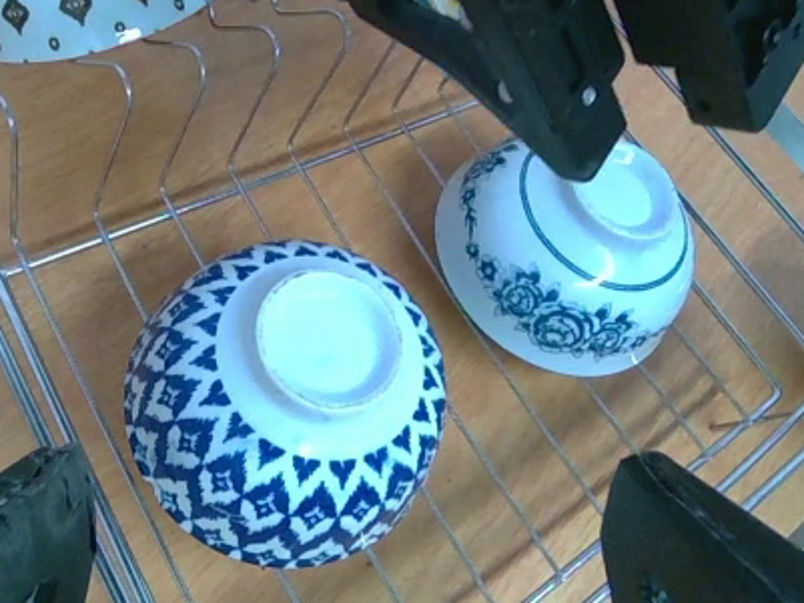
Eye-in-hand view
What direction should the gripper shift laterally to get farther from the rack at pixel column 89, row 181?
right
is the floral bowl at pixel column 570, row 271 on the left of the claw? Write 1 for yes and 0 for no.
0
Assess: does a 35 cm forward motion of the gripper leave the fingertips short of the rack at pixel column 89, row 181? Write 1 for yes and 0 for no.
0
